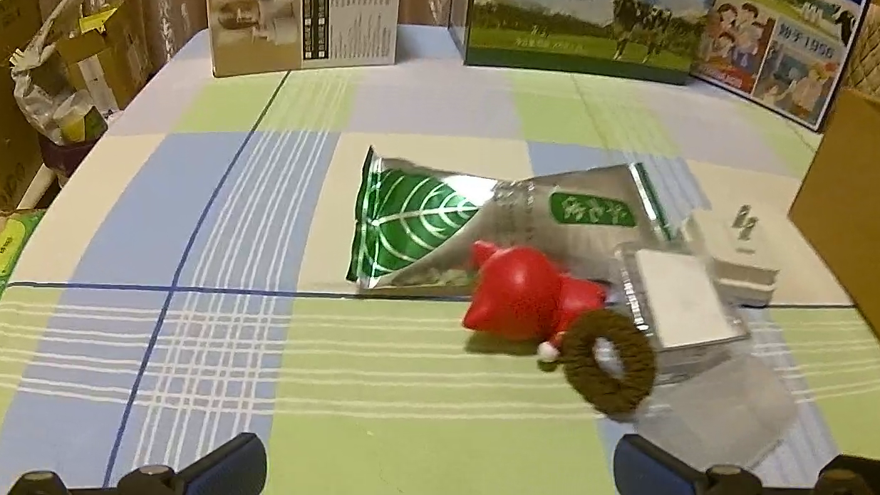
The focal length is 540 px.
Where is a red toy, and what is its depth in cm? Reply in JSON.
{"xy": [524, 299], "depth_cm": 24.3}
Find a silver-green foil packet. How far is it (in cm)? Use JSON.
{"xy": [421, 219], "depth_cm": 27.5}
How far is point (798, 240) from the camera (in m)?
0.36
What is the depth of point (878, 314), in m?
0.29
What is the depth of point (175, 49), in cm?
120.0
